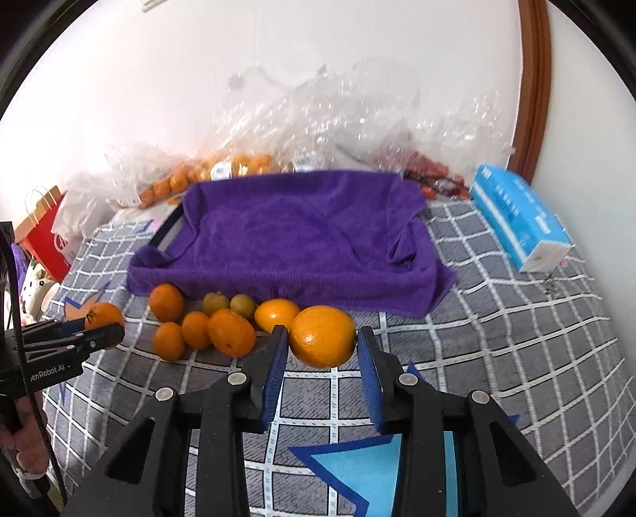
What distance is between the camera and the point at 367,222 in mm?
294

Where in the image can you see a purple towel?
[301,234]

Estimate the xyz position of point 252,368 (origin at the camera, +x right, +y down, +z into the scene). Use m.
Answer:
(-0.025, 0.035, 0.080)

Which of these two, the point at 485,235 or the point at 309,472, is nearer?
the point at 309,472

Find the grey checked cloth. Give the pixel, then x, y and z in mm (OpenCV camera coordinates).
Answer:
(497, 317), at (161, 44, 182)

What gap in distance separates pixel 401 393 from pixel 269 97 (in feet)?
1.493

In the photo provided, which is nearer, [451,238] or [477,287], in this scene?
[477,287]

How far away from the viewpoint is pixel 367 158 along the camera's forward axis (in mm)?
346

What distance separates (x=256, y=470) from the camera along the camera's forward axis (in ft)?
0.391

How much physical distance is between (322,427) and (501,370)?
0.493 ft

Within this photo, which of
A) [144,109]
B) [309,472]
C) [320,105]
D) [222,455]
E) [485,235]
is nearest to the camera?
[222,455]

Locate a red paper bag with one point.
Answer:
(43, 234)

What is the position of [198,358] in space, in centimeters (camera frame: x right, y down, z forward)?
(-11.1, 7.8, 18.8)

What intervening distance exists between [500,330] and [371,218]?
7.87 inches

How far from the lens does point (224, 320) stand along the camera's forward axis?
0.176 metres

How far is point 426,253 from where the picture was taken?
0.211 m

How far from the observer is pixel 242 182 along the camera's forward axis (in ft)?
1.151

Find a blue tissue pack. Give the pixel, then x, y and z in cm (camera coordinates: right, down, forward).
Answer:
(516, 216), at (22.7, -6.3, 21.6)

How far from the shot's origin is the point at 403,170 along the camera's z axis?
33.6 cm

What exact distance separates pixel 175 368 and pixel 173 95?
541 mm

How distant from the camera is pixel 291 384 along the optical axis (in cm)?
17.2
